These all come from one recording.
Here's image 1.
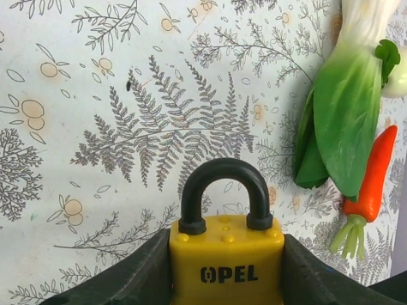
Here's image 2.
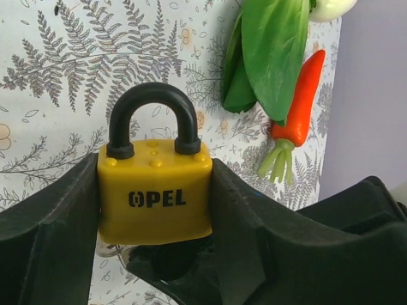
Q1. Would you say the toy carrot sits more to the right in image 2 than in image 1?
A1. no

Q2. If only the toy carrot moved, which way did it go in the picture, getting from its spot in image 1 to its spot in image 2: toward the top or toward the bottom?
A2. toward the top

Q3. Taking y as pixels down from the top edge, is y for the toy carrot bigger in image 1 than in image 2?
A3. yes

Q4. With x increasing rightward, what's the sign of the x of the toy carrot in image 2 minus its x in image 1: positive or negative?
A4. negative

